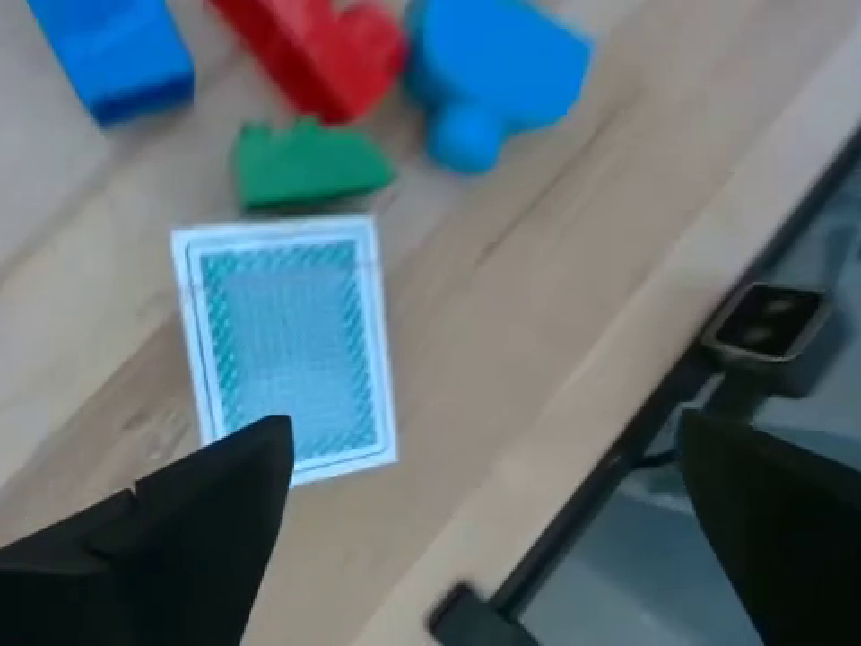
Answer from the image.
Which way would a fan aimed from the green block at pixel (313, 162) at the small blue block at pixel (497, 65) push the air, right or left as seen by the camera? right
If a cover slid in from the right edge of the image, would the small blue block at pixel (497, 65) be hidden after or before the red block at pixel (334, 54)? before
